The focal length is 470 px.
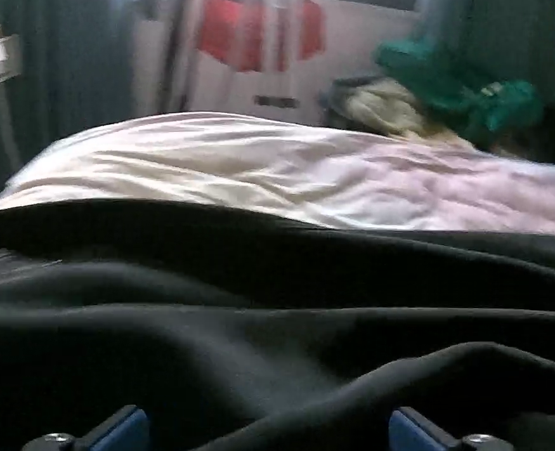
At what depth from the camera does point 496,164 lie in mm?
710

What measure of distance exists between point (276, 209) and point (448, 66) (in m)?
1.362

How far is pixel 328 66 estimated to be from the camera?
70.11 inches

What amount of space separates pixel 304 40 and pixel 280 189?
3.340 feet

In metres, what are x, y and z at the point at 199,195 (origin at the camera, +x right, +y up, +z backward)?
(-0.085, 0.034, -0.519)

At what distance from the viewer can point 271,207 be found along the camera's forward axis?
529mm

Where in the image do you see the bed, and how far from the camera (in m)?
[266, 170], 0.599 m

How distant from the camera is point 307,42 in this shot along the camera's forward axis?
1.428 metres

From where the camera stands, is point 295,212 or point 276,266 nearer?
point 276,266

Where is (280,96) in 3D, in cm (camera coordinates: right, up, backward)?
(0.8, 39.8, -142.5)

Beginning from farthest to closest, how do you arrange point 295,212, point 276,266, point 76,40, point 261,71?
1. point 76,40
2. point 261,71
3. point 295,212
4. point 276,266

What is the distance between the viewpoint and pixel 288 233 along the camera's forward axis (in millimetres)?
302

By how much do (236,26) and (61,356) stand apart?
1.304 metres

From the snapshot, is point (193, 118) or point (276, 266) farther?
point (193, 118)

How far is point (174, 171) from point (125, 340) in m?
0.383

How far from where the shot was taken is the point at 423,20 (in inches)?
64.76

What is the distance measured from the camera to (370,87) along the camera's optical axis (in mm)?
1564

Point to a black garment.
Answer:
(240,297)

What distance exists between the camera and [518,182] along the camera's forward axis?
66.5 cm
